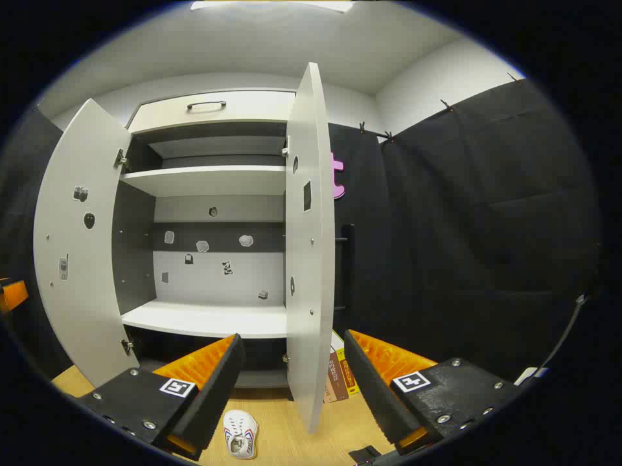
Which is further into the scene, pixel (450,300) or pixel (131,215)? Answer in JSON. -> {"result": "pixel (450,300)"}
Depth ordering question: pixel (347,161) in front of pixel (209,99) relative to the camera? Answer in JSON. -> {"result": false}
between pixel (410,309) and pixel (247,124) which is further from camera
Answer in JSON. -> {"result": "pixel (410,309)"}
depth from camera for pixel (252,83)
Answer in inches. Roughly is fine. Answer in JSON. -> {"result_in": 36}
